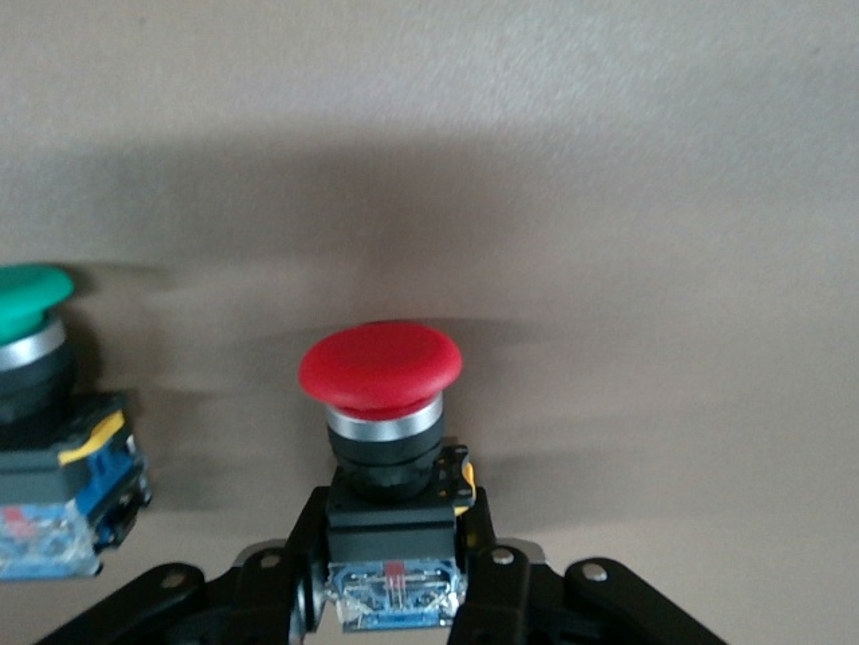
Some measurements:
If you widened the canvas to add room next to the green-capped button @ (31, 288) on the side away from the red button @ (377, 370), which edge would you extend, right or left? Format: JSON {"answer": "left"}
With zero at the image's left edge, would a horizontal ruler reading at the green-capped button @ (31, 288) exceed one at the red button @ (377, 370)? Format: JSON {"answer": "no"}
